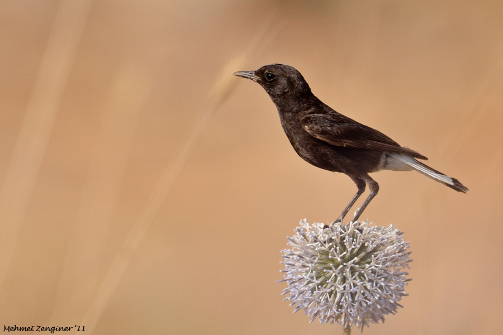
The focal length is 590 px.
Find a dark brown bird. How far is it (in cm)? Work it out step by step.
Position in the image: (336, 135)
Edges: (235, 72), (465, 192)
Span in pixels = √((465 - 235)² + (192 - 72)²) = 259 px
Physical span ≈ 13.8 cm
Depth = focal length · physical span / span in pixels = 590 · 13.8 / 259 = 31.4 cm
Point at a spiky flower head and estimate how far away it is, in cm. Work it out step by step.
Position in the image: (346, 271)
Edges: (282, 270), (407, 273)
Span in pixels = √((407 - 282)² + (273 - 270)²) = 125 px
Physical span ≈ 6.6 cm
Depth = focal length · physical span / span in pixels = 590 · 6.6 / 125 = 31.2 cm
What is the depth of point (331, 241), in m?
0.317
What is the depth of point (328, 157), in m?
0.312
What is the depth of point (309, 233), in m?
0.321
